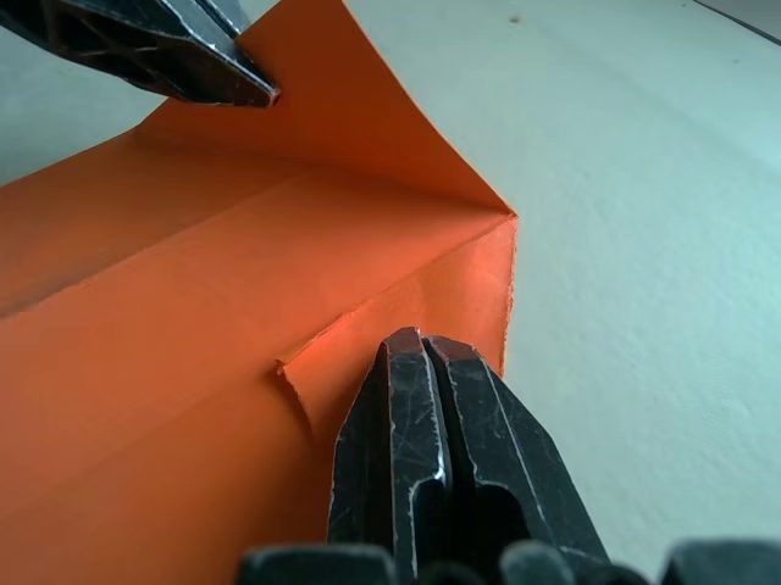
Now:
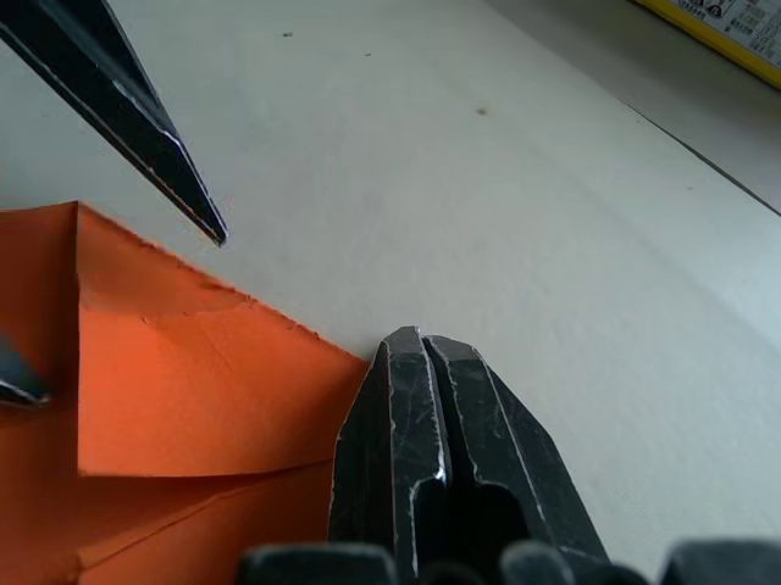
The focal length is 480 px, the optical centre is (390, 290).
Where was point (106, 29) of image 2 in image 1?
out of view
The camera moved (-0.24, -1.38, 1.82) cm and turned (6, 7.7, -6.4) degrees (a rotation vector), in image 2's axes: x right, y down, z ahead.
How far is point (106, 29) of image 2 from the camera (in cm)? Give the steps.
In image 1: out of view, so can't triangulate
Depth ≈ 8.0 cm
